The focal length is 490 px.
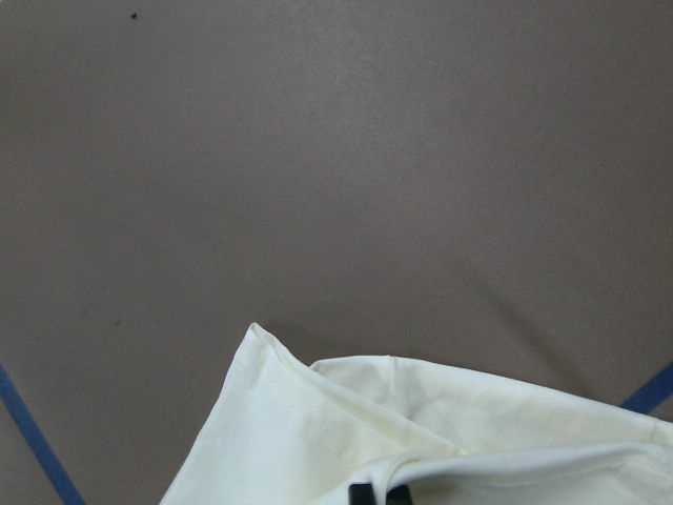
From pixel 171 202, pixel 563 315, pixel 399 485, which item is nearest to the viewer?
pixel 399 485

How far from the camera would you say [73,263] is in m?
0.271

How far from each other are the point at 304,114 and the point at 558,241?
141 millimetres

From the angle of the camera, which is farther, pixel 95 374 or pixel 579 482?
pixel 95 374

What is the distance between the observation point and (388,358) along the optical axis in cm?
22.9

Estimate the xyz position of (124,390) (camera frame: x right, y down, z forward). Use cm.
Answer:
(-11.2, 7.3, 25.5)

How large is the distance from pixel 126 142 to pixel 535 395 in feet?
0.817

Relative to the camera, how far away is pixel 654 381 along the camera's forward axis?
208 millimetres

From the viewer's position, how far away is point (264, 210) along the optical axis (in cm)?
25.4

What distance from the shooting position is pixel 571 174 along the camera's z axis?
0.226 meters

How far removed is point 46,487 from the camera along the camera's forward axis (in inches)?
10.05

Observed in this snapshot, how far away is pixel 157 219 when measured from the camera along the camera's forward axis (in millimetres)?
265

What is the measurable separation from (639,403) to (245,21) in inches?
10.71

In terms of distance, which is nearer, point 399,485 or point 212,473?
point 399,485

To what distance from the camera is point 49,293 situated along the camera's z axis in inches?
10.69

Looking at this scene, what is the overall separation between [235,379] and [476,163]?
0.159 meters

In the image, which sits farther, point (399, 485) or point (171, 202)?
point (171, 202)

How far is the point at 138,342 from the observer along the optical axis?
257 millimetres

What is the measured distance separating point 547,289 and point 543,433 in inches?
2.47

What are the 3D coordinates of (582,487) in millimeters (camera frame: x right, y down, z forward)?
(98, 95, 195)

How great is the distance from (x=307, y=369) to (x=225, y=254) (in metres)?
0.074

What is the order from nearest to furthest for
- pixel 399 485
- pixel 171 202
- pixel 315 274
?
1. pixel 399 485
2. pixel 315 274
3. pixel 171 202

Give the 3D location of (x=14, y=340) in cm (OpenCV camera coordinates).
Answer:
(-18.1, 5.0, 27.2)
